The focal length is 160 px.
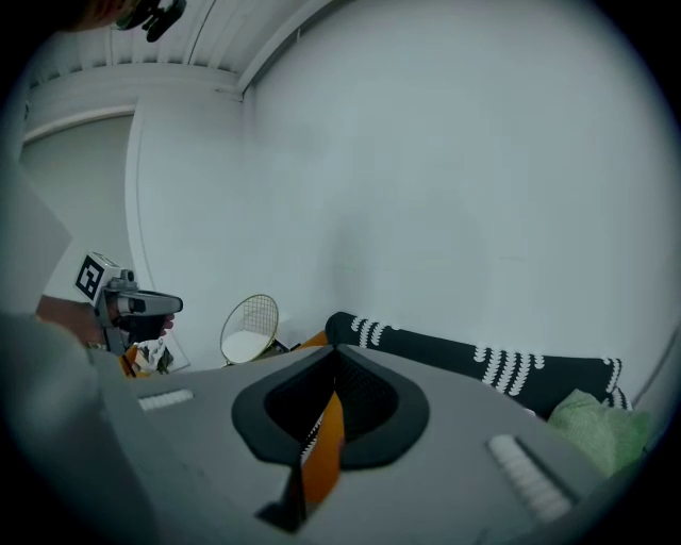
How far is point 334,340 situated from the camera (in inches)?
38.97

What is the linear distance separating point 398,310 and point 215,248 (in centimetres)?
152.4

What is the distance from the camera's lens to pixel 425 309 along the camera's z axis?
0.700 m

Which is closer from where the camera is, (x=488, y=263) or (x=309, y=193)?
(x=488, y=263)

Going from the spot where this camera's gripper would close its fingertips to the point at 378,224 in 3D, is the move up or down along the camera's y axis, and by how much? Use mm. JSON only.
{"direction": "up", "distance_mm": 267}

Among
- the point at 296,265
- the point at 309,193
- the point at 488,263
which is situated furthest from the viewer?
the point at 296,265

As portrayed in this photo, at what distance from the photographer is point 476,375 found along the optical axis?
1.686 ft

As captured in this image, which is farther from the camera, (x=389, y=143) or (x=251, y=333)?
(x=251, y=333)

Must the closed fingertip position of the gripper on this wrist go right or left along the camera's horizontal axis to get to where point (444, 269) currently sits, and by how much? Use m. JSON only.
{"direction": "right", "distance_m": 0.445}

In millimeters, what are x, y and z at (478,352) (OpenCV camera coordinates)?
(620, 378, 540)

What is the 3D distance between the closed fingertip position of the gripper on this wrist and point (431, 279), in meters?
0.681

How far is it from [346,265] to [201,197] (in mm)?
1374

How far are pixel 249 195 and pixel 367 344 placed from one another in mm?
1630

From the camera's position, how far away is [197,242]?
1103 millimetres

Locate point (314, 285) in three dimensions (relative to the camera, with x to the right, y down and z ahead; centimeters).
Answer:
(-18.2, 12.2, 113.2)

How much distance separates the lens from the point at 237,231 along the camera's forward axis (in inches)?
52.72

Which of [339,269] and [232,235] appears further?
[232,235]

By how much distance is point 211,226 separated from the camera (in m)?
1.166

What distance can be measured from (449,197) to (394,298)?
52.6cm

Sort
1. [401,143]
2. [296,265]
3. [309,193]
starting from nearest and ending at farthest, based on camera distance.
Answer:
[401,143] → [309,193] → [296,265]

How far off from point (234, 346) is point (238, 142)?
1867mm

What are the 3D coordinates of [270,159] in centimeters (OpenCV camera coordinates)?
(-55.1, -87.5, 108.1)

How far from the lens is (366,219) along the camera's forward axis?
30.40 inches

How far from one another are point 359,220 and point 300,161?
0.587 metres

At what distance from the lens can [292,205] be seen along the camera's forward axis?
3.496ft

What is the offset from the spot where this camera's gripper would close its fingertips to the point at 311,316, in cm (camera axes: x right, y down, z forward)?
(-22.6, 33.6, 115.6)

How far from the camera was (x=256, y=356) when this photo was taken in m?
1.005
